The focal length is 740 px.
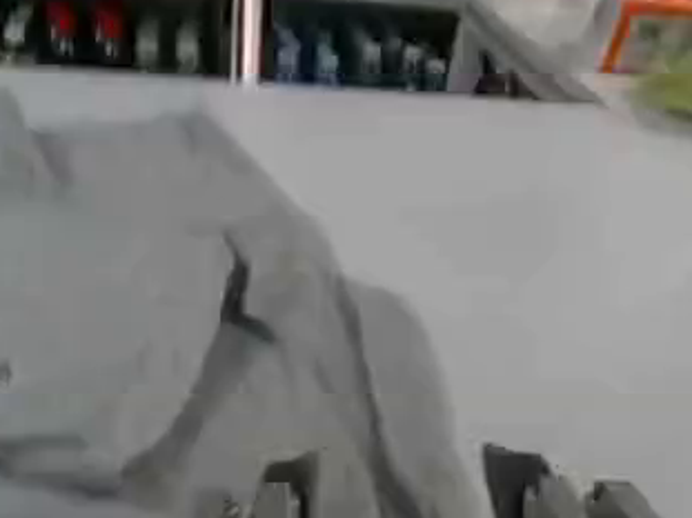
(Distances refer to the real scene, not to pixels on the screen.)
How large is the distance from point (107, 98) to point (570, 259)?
0.378 meters

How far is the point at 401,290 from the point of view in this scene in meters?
0.431

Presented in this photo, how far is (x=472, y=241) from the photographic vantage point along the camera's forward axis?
19.31 inches

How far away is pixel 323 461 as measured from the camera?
31.5cm

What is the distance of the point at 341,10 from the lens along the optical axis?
1.563m

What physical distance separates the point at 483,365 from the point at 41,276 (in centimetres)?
23.9

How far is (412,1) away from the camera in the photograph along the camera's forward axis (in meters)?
1.409

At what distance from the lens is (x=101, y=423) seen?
317 mm

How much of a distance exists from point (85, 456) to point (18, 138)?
299 millimetres

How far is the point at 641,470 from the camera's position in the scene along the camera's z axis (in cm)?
33.0

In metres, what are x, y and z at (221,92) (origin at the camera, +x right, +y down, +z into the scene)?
(-0.105, -0.141, 0.647)

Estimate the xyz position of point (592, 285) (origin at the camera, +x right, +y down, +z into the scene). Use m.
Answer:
(0.158, 0.017, 0.463)

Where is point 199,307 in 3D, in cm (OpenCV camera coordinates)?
(-7.7, 2.6, 39.5)

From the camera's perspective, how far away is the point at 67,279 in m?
0.401

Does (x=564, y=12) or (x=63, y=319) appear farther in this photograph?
(x=564, y=12)

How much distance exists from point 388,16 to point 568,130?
3.201 ft

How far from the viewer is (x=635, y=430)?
352 millimetres

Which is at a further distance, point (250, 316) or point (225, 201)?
point (225, 201)

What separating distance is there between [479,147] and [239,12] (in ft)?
2.504

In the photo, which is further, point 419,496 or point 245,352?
point 245,352

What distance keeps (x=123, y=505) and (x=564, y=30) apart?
929 millimetres

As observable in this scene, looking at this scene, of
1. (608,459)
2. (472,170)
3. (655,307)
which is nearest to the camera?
(608,459)

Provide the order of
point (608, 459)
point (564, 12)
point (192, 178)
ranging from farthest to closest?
point (564, 12)
point (192, 178)
point (608, 459)
